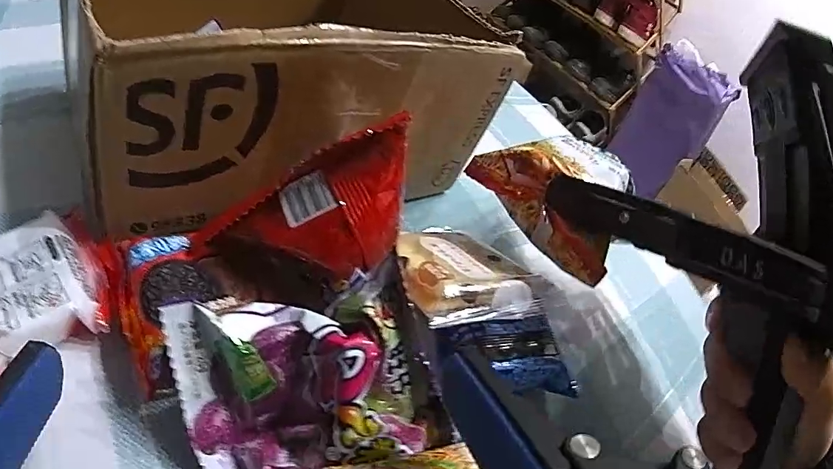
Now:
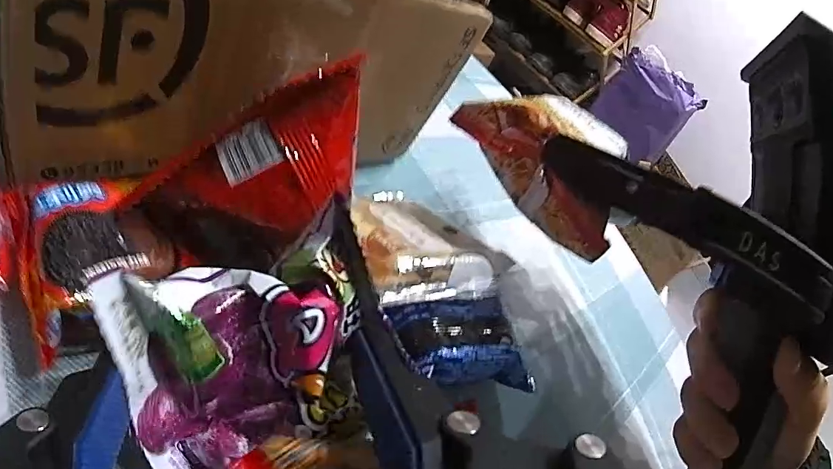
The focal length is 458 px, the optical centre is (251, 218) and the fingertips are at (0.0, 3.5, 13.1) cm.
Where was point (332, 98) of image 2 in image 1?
[380, 152]
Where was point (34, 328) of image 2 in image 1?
[136, 365]
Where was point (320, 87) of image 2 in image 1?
[370, 143]
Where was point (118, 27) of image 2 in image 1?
[200, 102]
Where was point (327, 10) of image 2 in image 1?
[378, 69]
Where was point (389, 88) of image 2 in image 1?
[435, 128]
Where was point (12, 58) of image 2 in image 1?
[106, 133]
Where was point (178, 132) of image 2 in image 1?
[248, 184]
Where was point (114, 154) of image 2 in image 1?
[196, 208]
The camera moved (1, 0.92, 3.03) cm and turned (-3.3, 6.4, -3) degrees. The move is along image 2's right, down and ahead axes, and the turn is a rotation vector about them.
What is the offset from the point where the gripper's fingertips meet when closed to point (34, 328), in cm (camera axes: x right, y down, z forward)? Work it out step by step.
In image 1: (136, 365)
Lens distortion: too large to triangulate
Depth ≈ 16.8 cm
Right of the camera ≈ -8.9 cm
Down from the camera ≈ 4.5 cm
Offset = (right, down, depth) - fingertips = (-8.9, 4.5, 16.8) - (0.0, 3.5, 13.1) = (-8.9, 1.0, 3.7) cm
Would the fingertips close on that exact spot? no
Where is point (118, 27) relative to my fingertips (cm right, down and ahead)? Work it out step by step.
In image 1: (200, 102)
Lens distortion: too large to triangulate
Depth ≈ 17.0 cm
Right of the camera ≈ -5.4 cm
Down from the camera ≈ -7.8 cm
Offset = (right, down, depth) - fingertips = (-5.4, -7.8, 17.0) - (0.0, 3.5, 13.1) = (-5.4, -11.3, 3.9) cm
Would the fingertips close on that exact spot? no
